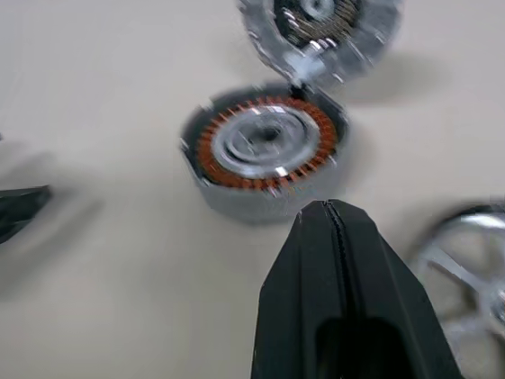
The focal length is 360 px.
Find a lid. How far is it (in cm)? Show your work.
Position in the image: (320, 14)
Opposite edges: (244, 22), (398, 22)
Apparent size = 398 - 244 = 154 px
Real size ≈ 8.9 cm
Depth = focal length * real size / apparent size = 360 * 8.9 / 154 = 20.8 cm
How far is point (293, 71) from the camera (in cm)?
21.6
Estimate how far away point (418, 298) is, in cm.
6.6
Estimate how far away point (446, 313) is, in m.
0.139
